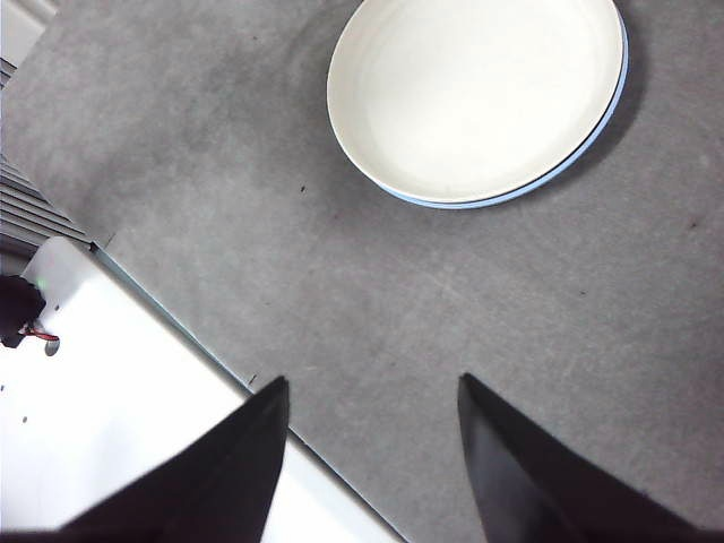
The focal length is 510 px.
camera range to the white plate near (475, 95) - 37 centimetres
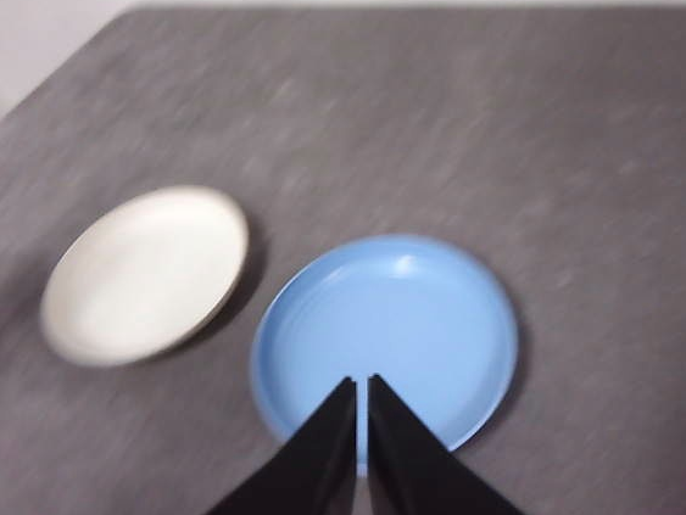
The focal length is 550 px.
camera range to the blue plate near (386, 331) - 44 centimetres
